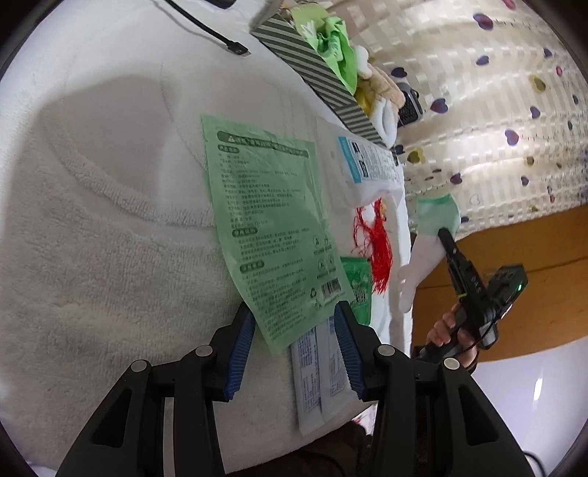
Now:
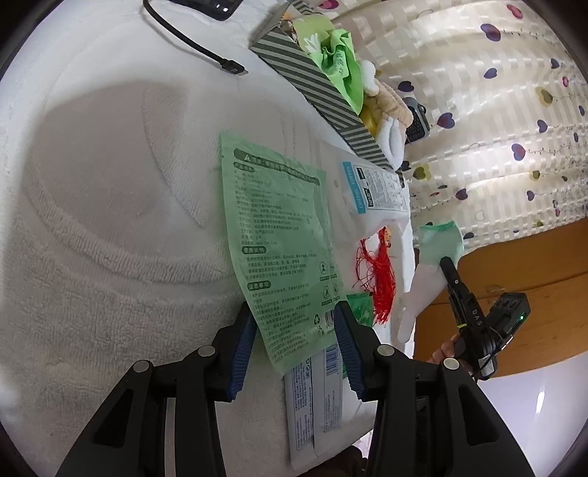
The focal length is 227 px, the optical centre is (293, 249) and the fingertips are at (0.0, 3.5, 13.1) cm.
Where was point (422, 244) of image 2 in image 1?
[420, 217]
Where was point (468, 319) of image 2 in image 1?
[467, 286]
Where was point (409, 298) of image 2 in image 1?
[407, 271]
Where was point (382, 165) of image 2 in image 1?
[376, 142]
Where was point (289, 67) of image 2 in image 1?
[287, 50]
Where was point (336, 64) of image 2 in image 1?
[331, 48]
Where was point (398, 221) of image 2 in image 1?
[392, 194]
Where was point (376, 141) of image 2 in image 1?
[370, 120]
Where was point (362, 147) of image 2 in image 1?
[357, 125]
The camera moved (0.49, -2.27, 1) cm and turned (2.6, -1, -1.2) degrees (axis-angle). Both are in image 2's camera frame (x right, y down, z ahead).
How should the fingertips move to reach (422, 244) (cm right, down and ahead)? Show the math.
In image 1: (420, 217)
Lens distortion: too large to triangulate
Estimated depth ≈ 29.2 cm
Right of the camera ≈ 18.7 cm
Down from the camera ≈ -0.7 cm
From the fingertips = (right, down, depth) − fingertips = (18.7, -0.7, 29.2) − (0.0, 3.5, 13.1) = (18.7, -4.2, 16.1) cm
Would closing now pinch that exact spot? no
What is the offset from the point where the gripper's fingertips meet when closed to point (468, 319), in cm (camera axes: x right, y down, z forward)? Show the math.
In image 1: (467, 286)
Lens distortion: too large to triangulate
Estimated depth ≈ 20.6 cm
Right of the camera ≈ 21.3 cm
Down from the camera ≈ 8.5 cm
From the fingertips = (right, down, depth) − fingertips = (21.3, 8.5, 20.6) − (0.0, 3.5, 13.1) = (21.3, 5.0, 7.5) cm
Would closing now pinch that exact spot? no
